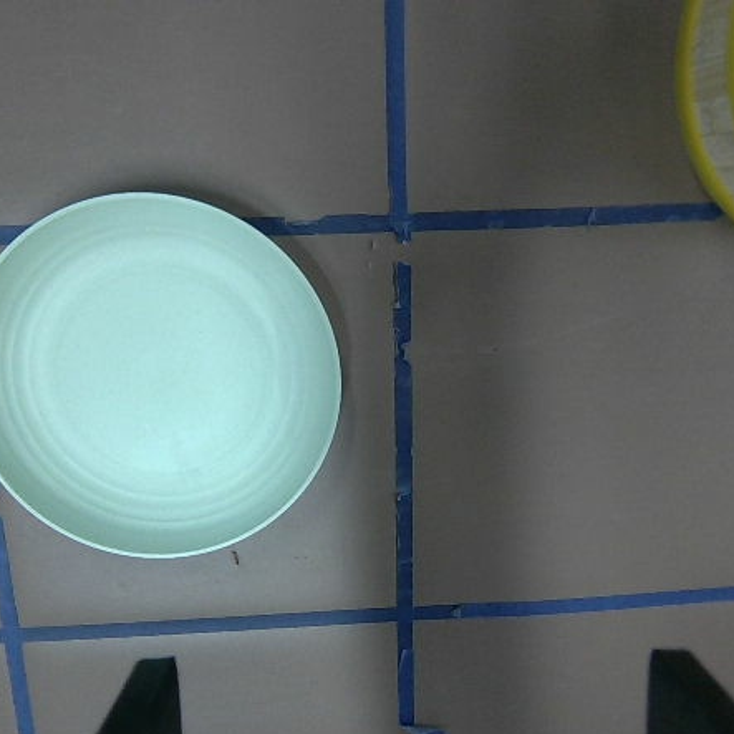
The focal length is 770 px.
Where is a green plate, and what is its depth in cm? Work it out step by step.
Pixel: (151, 365)
Endpoints: (150, 194), (150, 555)
Span in pixels = 555 - 194 = 361 px
Physical span: about 20.0 cm
Depth = focal length * physical span / span in pixels = 770 * 20.0 / 361 = 42.7 cm
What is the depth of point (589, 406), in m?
0.453
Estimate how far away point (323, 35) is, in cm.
39.3
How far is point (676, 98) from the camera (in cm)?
41.0
